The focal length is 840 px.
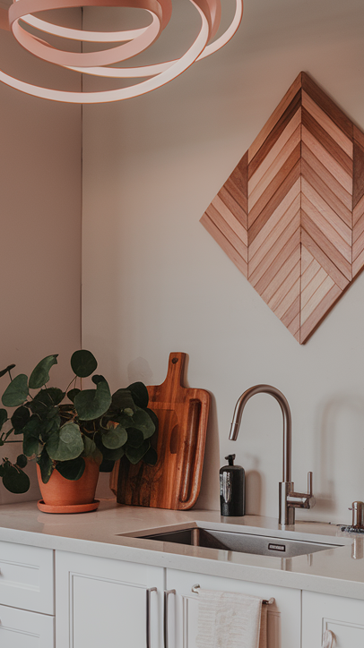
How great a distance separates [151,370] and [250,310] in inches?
18.5

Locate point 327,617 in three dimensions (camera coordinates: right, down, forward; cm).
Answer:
(30, 61, 168)

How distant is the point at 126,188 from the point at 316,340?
3.19 ft

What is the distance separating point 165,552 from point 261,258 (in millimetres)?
1031

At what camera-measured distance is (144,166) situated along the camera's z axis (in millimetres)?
2982

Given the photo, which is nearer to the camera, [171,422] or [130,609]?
[130,609]

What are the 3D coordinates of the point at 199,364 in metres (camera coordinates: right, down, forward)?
(0.06, 0.14, 2.76)

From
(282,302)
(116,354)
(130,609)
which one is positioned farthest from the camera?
(116,354)

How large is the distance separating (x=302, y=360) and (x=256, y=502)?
473 millimetres

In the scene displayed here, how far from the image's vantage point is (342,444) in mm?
2382

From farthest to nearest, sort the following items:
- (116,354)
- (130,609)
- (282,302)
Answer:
(116,354)
(282,302)
(130,609)

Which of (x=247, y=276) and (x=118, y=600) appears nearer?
(x=118, y=600)

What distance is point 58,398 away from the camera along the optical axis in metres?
2.67

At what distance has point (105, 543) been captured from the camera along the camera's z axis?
207 cm

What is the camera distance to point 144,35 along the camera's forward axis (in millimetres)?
1941

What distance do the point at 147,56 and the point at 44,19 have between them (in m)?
0.41

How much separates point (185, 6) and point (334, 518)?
1750 millimetres

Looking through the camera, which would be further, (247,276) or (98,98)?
(247,276)

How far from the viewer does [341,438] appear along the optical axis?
93.9 inches

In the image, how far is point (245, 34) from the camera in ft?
8.89

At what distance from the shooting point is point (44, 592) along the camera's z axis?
223 cm

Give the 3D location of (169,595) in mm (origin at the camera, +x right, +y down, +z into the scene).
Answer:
(-30, 652, 1951)

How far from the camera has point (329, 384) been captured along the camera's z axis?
242 centimetres
